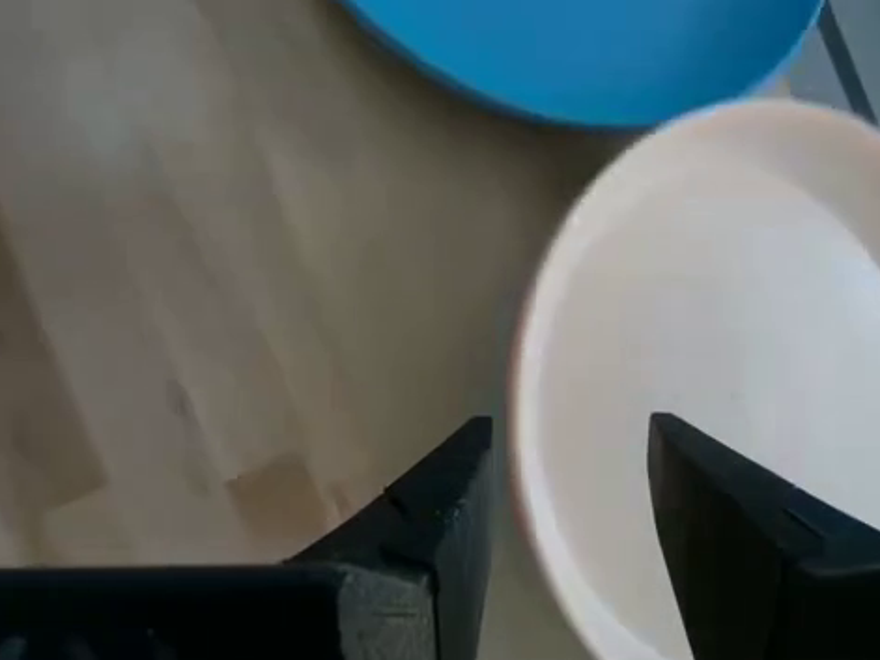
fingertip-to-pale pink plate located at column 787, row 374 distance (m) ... 0.118
